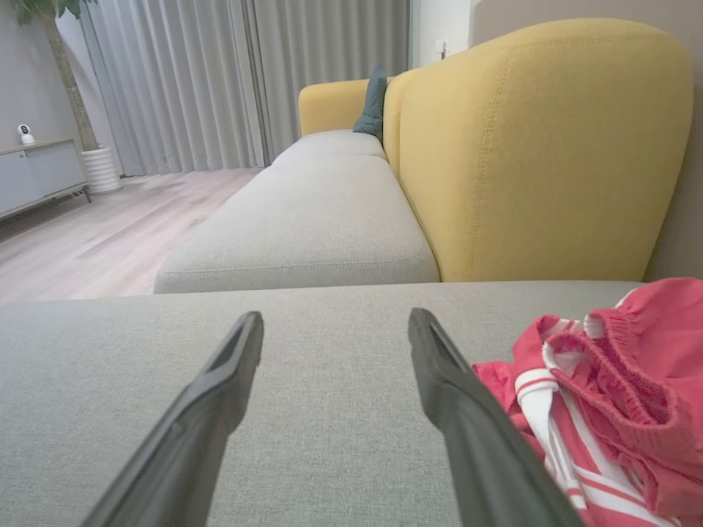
**Give the depth of the garment at 652,409 relative to the camera.
a: 1.1 ft
b: 0.6 ft**
b

**Give me the depth of the surface at 551,132.
a: 3.5 ft
b: 1.7 ft**
b

**Please compute the straight-line distance between the garment at 652,409 and the surface at 378,164.
a: 4.3 ft
b: 7.4 ft
c: 22.6 ft
d: 13.0 ft**
a

**From the camera's point of view, how much farther is the surface at 335,113 than the surface at 378,164?
a: 7.3 ft
b: 4.3 ft
c: 21.5 ft
d: 12.5 ft**
b

**Please report the distance between the lens and the surface at 157,228.
a: 6.7 ft
b: 3.2 ft
c: 1.5 ft**
a

**Tell me: the surface at 42,271 or the surface at 200,167, which is nearer the camera?
a: the surface at 42,271
b: the surface at 200,167**
a

